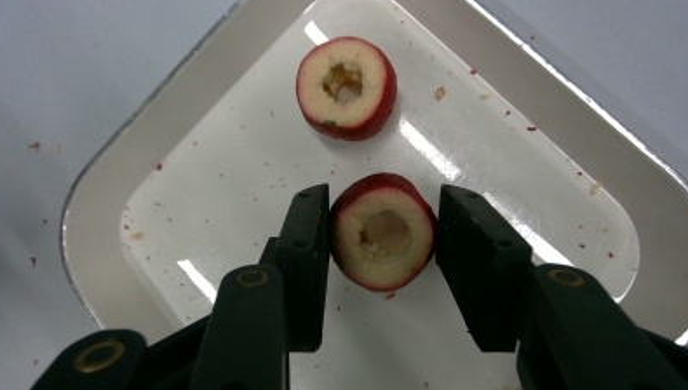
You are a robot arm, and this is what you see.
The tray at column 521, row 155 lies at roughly 111 millimetres from the camera.
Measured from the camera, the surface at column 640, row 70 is 108 millimetres away.
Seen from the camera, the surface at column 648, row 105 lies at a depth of 107 millimetres.
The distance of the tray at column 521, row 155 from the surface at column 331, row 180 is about 59 millimetres.
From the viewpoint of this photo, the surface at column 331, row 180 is 124 millimetres away.
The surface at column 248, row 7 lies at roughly 120 millimetres from the camera.
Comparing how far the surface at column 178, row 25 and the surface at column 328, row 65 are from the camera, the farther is the surface at column 178, row 25.
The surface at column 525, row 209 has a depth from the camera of 110 millimetres.
